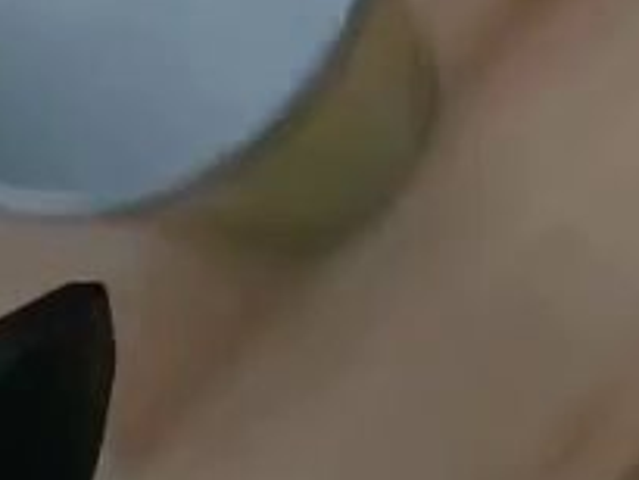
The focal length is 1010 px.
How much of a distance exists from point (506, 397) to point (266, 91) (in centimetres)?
10.8

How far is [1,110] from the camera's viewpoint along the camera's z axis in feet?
0.334

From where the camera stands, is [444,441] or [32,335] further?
[444,441]

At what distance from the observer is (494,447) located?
190 millimetres

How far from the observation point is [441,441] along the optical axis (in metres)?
0.192

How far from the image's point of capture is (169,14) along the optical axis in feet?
0.328

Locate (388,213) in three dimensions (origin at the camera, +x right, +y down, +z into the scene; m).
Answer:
(0.013, -0.005, 0.194)

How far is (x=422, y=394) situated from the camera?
192 mm

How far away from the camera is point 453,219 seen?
193 millimetres

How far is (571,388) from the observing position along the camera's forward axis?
0.189m

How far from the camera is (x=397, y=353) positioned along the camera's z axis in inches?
7.60

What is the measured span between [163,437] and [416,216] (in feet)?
0.209

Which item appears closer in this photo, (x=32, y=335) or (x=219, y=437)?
(x=32, y=335)

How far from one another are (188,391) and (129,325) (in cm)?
1.7

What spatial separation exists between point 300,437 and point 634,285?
0.227 ft

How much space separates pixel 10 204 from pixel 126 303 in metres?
0.098

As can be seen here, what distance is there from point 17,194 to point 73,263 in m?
0.101

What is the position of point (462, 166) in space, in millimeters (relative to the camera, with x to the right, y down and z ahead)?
(28, -14, 193)

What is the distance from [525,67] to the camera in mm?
192

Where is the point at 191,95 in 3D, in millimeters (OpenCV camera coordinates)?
(-13, -14, 101)
